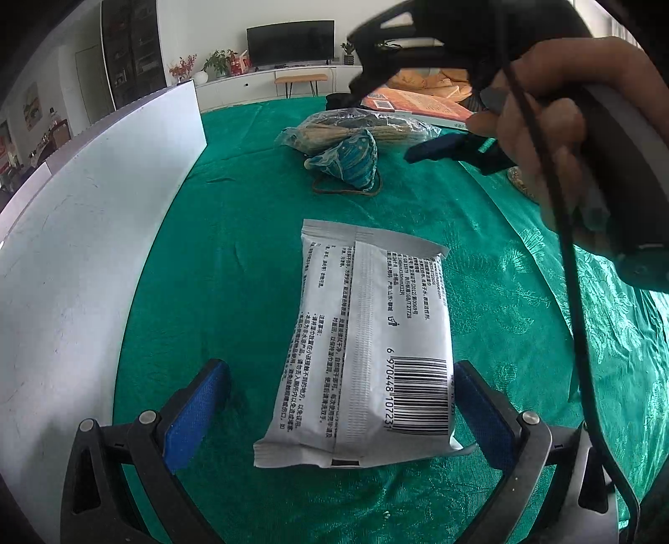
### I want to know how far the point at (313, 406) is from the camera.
8.5 centimeters

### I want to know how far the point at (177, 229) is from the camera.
17.2 centimeters

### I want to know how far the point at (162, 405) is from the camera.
9.7 centimeters

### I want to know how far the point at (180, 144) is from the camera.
20.1 centimeters

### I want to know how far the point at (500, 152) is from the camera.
13.8 centimeters

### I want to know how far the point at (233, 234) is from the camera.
16.7 centimeters

